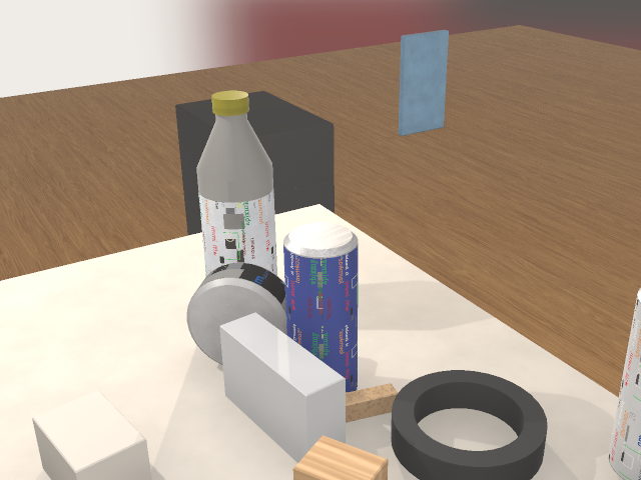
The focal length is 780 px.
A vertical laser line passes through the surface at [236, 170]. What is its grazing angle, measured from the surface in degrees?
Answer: 25°
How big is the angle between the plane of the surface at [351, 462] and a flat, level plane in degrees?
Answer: 0°
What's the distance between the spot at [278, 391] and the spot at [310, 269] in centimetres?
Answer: 8.5 cm
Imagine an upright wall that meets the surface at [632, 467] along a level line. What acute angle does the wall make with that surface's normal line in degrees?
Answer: 90°
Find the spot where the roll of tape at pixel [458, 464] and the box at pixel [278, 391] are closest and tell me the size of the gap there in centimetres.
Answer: 3.4 cm
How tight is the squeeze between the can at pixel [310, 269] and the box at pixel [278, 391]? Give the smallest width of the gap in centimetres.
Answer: 0.6 cm
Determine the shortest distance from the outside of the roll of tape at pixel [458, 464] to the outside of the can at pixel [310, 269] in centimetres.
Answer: 3.9 cm
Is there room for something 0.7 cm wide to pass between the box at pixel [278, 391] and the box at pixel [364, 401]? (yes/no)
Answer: yes
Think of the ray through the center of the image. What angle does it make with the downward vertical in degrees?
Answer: 65°
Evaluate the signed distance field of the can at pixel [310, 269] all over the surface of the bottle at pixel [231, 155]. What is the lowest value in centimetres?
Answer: 8.7 cm
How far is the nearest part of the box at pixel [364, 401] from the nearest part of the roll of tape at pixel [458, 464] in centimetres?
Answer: 0.4 cm
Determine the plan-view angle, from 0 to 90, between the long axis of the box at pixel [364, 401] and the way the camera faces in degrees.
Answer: 72°
